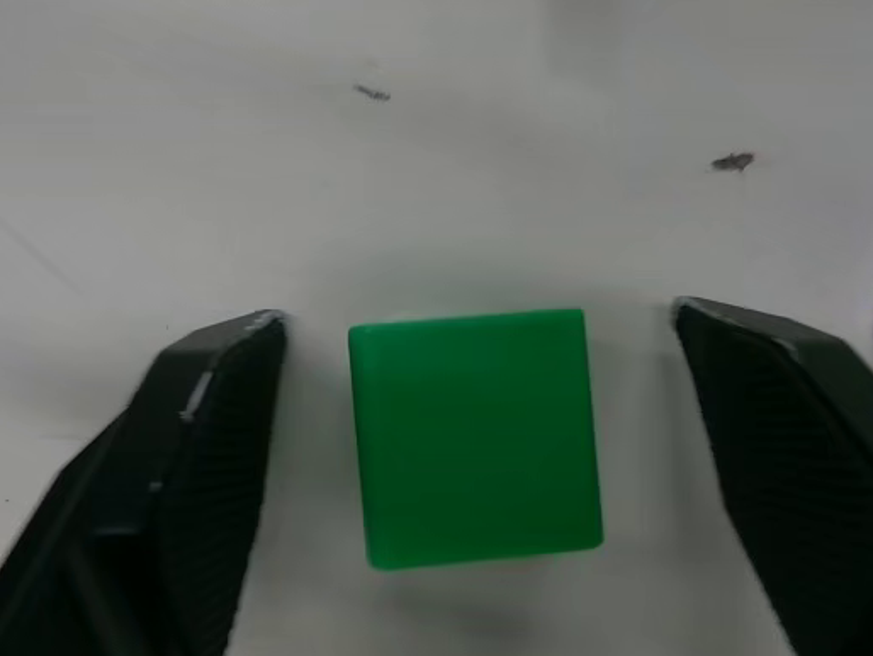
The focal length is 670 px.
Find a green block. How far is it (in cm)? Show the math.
Pixel: (473, 405)
Endpoints: (465, 318), (486, 558)
Apparent size = √((486 - 465)² + (558 - 318)²) = 241 px
True size ≈ 3.0 cm
Depth = focal length × true size / apparent size = 670 × 3.0 / 241 = 8.3 cm
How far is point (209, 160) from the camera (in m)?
0.105
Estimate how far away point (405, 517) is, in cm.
8.1
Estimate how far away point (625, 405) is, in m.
0.101
